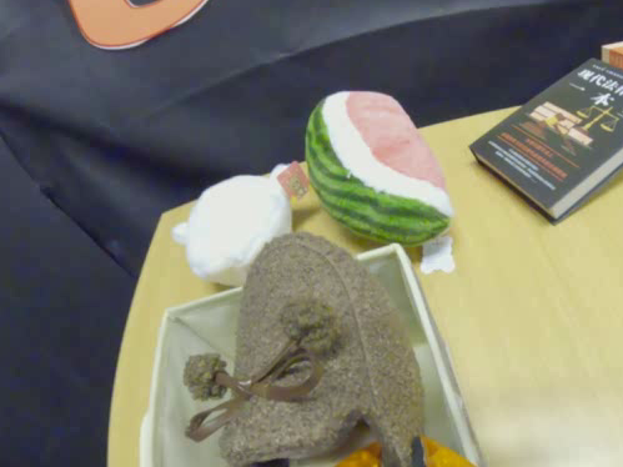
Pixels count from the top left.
(1) the depth at the dark book located at [574, 136]? Round it.
Solution: 41 centimetres
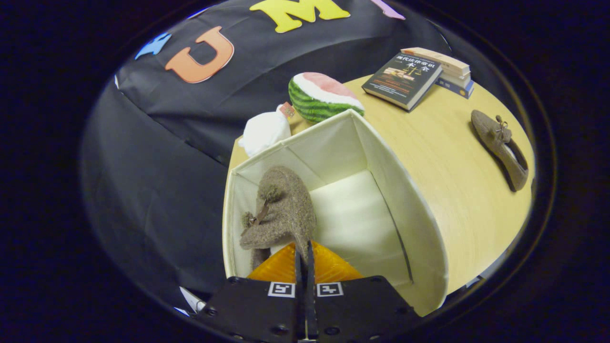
(2) the depth at the plush watermelon slice located at [321, 95]? Round it.
Solution: 29 centimetres
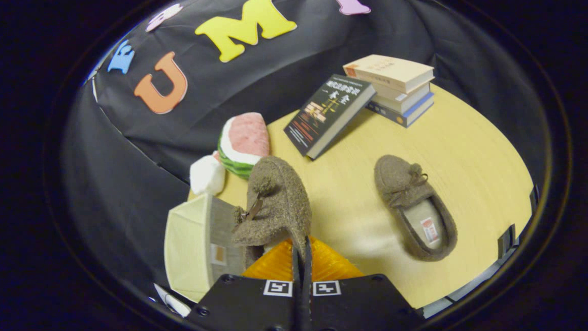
(3) the depth at point [266, 49]? Round it.
Solution: 49 centimetres
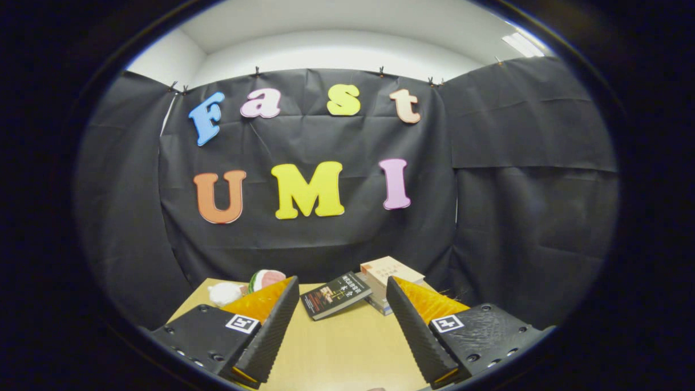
(4) the depth at the dark book located at [335, 295]? Round it.
Solution: 60 centimetres
